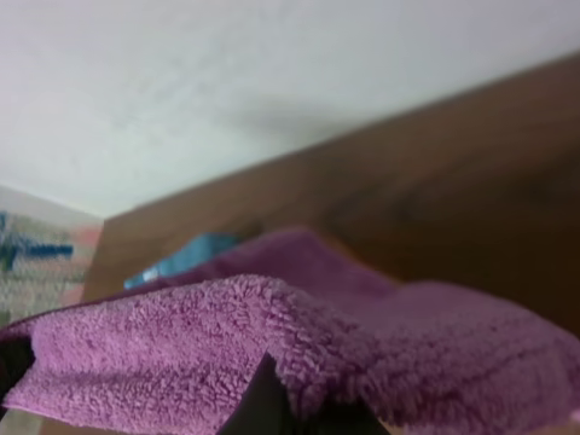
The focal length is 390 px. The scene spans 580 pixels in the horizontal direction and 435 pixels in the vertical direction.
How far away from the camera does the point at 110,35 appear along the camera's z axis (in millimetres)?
432

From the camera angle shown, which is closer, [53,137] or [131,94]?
[131,94]

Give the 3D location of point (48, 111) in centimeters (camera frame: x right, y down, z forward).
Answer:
(-38.3, -16.8, 62.1)

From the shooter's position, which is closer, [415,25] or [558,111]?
[558,111]

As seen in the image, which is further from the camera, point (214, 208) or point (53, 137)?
point (53, 137)

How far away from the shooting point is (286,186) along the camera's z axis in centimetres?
49.0

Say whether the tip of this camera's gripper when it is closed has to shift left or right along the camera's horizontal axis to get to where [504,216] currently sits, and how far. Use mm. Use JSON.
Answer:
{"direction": "right", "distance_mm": 159}

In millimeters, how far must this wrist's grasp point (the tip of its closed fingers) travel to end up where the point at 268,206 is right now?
412

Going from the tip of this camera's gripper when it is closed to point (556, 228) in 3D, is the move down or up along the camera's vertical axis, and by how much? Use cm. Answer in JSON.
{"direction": "up", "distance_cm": 2.7}

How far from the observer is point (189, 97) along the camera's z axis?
0.490 metres

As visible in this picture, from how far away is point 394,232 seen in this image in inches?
13.96

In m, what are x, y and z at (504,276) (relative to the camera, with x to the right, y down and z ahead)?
(0.153, 0.042, 0.276)

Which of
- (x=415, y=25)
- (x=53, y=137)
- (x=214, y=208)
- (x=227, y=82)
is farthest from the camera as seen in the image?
(x=53, y=137)

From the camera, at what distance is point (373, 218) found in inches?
14.82

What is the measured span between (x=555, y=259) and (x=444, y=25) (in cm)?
19.8

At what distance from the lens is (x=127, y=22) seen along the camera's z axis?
1.340ft

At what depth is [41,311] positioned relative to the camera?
105.9 centimetres

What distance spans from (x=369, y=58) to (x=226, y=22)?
0.458 ft

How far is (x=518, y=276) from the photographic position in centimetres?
27.0

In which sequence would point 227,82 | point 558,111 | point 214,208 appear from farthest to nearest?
point 214,208 → point 227,82 → point 558,111

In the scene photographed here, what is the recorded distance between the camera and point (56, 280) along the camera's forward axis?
1088mm

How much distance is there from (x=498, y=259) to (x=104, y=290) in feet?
2.499

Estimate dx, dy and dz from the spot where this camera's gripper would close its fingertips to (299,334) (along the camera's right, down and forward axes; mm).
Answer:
(1, -11, -15)

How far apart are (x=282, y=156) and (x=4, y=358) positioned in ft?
1.224

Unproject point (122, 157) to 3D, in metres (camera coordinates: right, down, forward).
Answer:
(-0.295, -0.106, 0.691)

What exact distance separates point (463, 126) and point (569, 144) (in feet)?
0.282

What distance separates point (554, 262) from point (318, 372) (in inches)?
9.98
